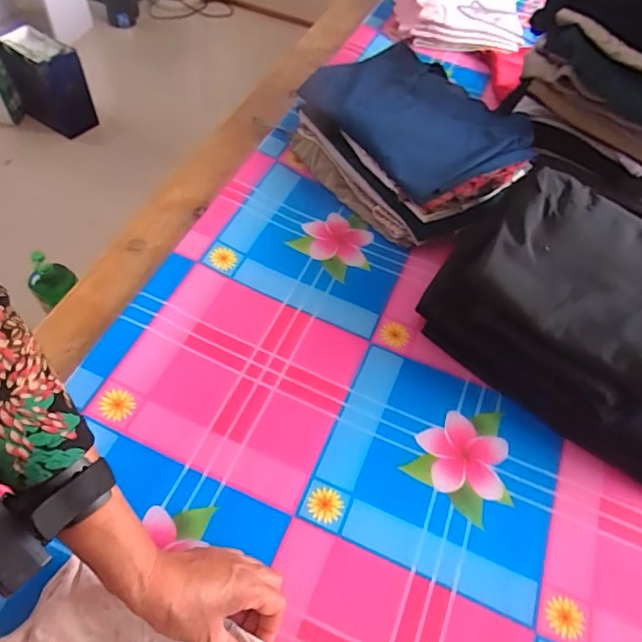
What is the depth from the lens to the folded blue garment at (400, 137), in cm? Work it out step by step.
Opposite edges: (336, 64), (483, 193)
Actual span across the view ≈ 29.0 cm
Apparent span = √((483 - 336)² + (193 - 64)²) = 196 px
Focal length ≈ 490 px
Distance = focal length · actual span / apparent span = 490 · 29.0 / 196 = 72.5 cm
